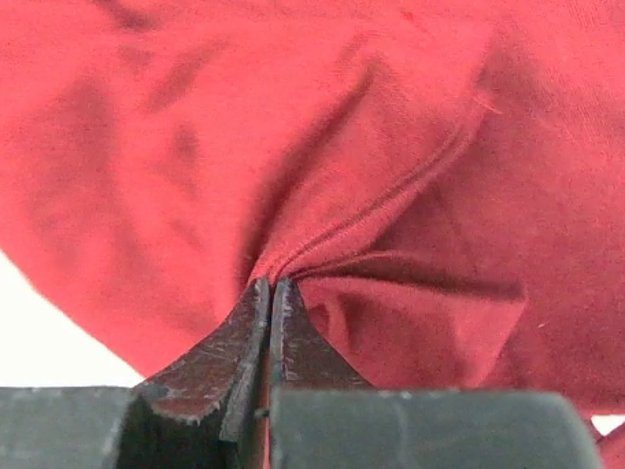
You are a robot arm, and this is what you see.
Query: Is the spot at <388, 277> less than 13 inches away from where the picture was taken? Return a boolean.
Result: true
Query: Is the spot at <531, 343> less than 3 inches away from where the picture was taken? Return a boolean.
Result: false
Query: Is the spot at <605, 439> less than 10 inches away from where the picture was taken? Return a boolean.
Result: true
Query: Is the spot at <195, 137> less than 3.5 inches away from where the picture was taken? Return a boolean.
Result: false
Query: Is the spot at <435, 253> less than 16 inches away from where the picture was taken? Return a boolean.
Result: true
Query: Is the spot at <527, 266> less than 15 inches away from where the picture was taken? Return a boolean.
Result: true
